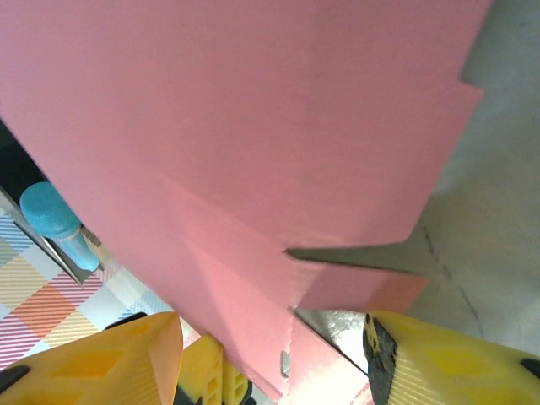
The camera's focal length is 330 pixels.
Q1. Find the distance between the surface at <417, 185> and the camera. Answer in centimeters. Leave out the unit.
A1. 8.0

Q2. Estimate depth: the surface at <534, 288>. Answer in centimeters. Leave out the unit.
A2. 7.8

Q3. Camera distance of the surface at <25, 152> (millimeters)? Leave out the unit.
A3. 300

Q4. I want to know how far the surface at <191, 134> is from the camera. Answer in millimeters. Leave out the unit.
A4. 109

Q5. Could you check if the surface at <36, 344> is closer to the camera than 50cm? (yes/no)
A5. No

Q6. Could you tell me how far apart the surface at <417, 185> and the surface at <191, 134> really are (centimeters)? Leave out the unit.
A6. 7.0

